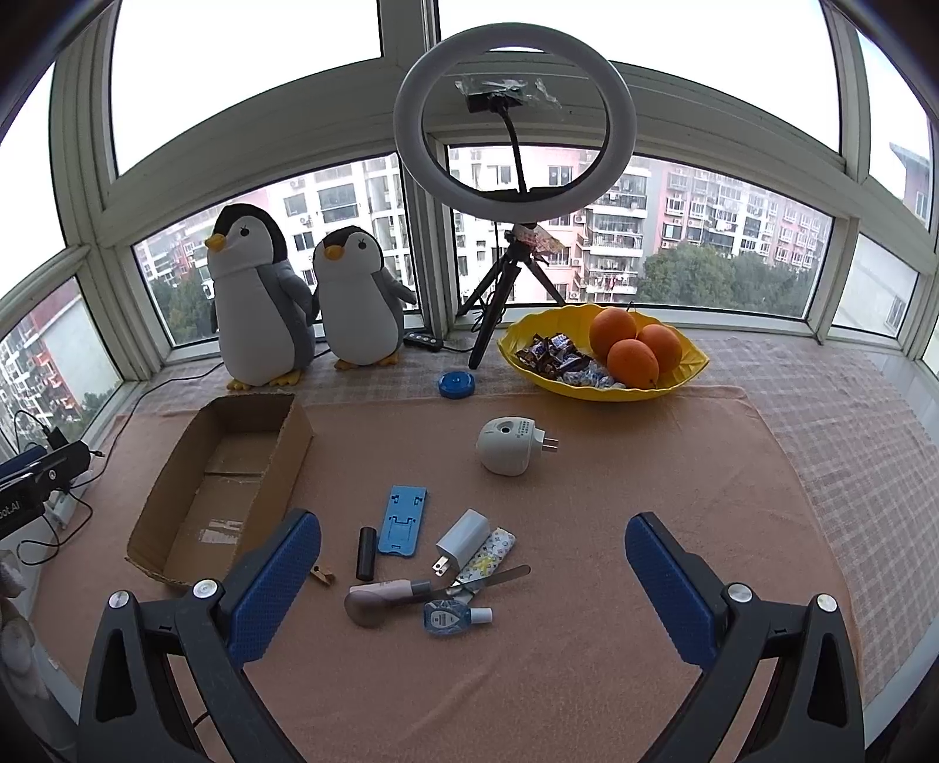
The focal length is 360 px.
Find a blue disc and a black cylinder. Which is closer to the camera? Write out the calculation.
Blue disc: pixel (456, 385), depth ≈ 48.0 cm
Black cylinder: pixel (365, 553), depth ≈ 30.4 cm
Depths: 30.4 < 48.0
Closer to the camera: black cylinder
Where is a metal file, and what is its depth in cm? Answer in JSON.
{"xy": [499, 578], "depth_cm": 28.1}
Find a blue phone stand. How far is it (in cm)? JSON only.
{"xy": [402, 520], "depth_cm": 33.9}
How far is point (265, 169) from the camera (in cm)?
38.7
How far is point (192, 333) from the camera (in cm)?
63.6
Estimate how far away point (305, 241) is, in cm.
51.9
